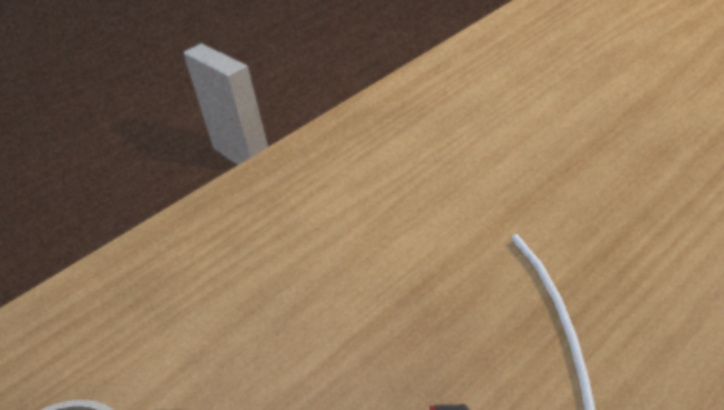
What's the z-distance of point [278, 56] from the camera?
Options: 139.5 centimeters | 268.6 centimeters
268.6 centimeters
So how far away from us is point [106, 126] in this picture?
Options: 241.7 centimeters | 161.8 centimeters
241.7 centimeters
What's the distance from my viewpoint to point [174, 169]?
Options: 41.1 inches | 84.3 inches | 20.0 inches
84.3 inches
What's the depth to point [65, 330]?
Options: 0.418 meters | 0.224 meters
0.418 meters
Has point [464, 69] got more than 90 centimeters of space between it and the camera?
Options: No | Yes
No
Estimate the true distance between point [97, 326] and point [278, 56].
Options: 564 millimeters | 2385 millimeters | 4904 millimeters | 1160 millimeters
2385 millimeters
